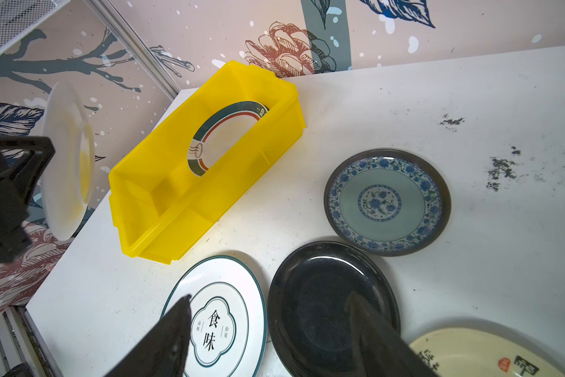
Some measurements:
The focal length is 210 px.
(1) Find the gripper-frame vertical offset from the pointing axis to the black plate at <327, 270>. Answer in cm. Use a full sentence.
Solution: The up/down move of the end effector in its own frame that lines it up with the black plate at <327, 270> is 12.9 cm down.
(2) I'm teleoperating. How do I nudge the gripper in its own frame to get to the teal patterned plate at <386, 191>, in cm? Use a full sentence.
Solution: Measured from the fingertips in the gripper's frame, the teal patterned plate at <386, 191> lies 16.3 cm right, 5.4 cm down and 20.6 cm forward.
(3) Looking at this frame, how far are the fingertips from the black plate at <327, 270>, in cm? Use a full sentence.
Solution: The black plate at <327, 270> is located 20.5 cm from the end effector's fingertips.
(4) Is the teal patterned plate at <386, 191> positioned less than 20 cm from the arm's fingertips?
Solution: No.
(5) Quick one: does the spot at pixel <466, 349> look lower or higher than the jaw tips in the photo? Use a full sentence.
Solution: In the photo, the spot at pixel <466, 349> appears lower than the jaw tips.
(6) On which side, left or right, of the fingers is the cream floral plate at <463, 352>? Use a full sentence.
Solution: Horizontally, the cream floral plate at <463, 352> is offset from the gripper to the right.
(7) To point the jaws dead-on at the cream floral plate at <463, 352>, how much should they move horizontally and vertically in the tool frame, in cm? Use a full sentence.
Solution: Aligning the claw with the cream floral plate at <463, 352> in the gripper's own frame takes 18.3 cm right and 13.4 cm down.
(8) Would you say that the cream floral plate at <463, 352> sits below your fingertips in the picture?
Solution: Yes.
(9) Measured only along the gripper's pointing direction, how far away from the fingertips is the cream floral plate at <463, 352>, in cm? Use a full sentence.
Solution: Measured along the approach axis, the fingertips are short of the cream floral plate at <463, 352> by 5.2 cm.
